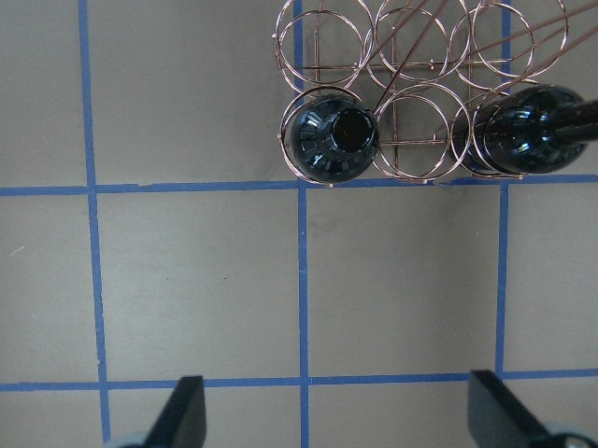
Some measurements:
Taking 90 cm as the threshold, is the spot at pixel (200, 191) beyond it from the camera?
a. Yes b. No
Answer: b
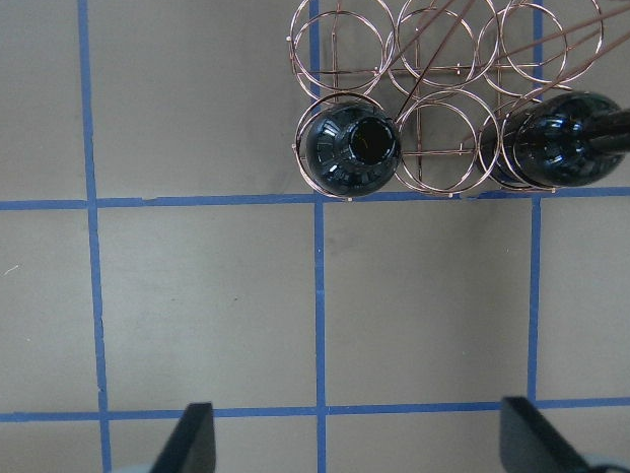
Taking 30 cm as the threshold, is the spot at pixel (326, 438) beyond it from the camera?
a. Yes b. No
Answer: a
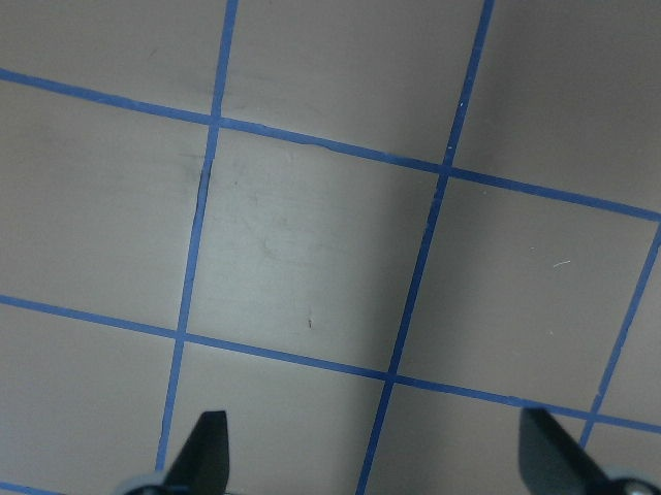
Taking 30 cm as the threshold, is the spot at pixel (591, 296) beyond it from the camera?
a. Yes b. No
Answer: a
